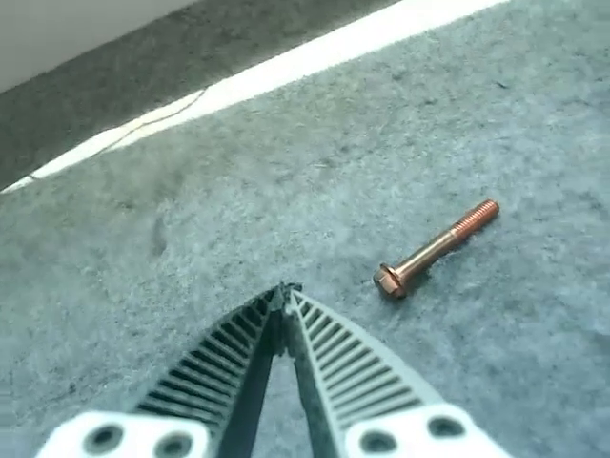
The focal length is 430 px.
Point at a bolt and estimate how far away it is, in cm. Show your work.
Location: (433, 250)
Endpoints: (382, 289), (486, 199)
Size in the image = sqrt((486 - 382)**2 + (289 - 199)**2) = 138 px
Physical size ~ 7.5 cm
Depth = focal length * physical size / size in the image = 430 * 7.5 / 138 = 23.4 cm
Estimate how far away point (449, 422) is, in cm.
7.5
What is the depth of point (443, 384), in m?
0.203
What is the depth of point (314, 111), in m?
0.294
